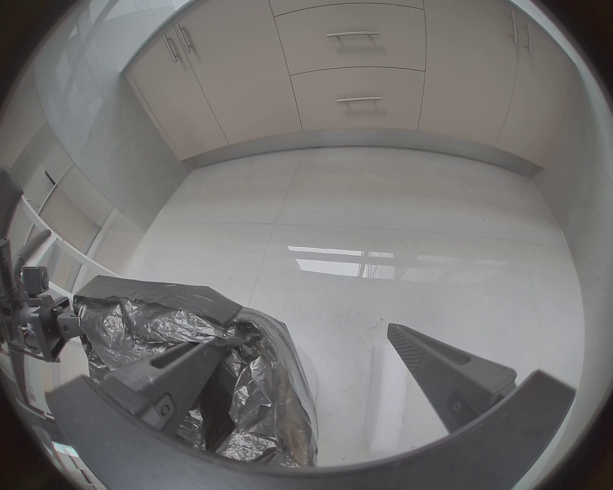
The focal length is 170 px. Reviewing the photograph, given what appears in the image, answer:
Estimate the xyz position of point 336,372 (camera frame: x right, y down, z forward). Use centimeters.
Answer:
(5.5, 24.2, 26.5)

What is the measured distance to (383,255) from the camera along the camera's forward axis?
37.3 centimetres

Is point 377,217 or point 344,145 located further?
point 344,145

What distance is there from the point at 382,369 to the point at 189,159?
128.3 centimetres

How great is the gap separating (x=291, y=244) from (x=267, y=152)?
1.939 ft

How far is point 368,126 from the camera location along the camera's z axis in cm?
51.8

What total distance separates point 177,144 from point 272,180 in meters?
0.68

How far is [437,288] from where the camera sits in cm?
30.3

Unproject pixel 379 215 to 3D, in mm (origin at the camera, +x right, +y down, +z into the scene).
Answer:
(204, -84, 437)

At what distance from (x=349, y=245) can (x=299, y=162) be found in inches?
17.75

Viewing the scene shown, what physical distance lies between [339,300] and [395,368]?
178mm

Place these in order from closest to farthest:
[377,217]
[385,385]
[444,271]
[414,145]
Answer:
[385,385], [444,271], [377,217], [414,145]

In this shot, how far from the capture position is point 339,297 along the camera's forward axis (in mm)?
344

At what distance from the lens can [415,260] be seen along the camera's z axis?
0.35 m

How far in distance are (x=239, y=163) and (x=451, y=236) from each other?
93.6 centimetres

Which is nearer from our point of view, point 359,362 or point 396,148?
point 359,362

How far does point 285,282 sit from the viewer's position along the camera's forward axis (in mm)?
386

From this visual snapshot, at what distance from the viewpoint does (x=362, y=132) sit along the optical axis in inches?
22.29

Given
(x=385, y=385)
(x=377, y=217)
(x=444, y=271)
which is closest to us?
(x=385, y=385)

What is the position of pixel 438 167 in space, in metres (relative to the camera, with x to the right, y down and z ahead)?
(0.510, -0.302, 0.500)

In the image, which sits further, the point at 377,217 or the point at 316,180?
the point at 316,180

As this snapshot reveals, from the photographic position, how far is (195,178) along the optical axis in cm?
81.4

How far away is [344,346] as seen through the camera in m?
0.29
